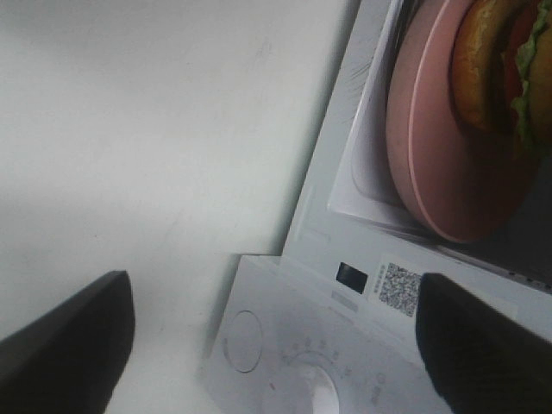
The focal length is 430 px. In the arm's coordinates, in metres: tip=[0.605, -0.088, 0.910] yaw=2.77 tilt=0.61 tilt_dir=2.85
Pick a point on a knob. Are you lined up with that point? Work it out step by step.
Knob: pixel (312, 390)
Where the gripper would land, going straight down: (116, 177)
Offset right in the image ≈ 0.055 m
Offset up in the image ≈ -0.091 m
Image right, in the arm's axes = (cos(yaw), sin(yaw)) = (cos(2.77), sin(2.77)) = (-0.932, 0.363)
Image up, in the arm's axes = (-sin(yaw), cos(yaw)) = (-0.363, -0.932)
Move = offset right × image right + offset up × image up = 0.055 × (-0.932, 0.363) + (-0.091) × (-0.363, -0.932) = (-0.018, 0.105) m
New position = tip + move = (0.605, -0.088) + (-0.018, 0.105) = (0.587, 0.017) m
Distance to move = √((-0.018)² + 0.105²) = 0.107 m
Lined up (within 0.02 m)? 0.107 ≥ 0.02, so no
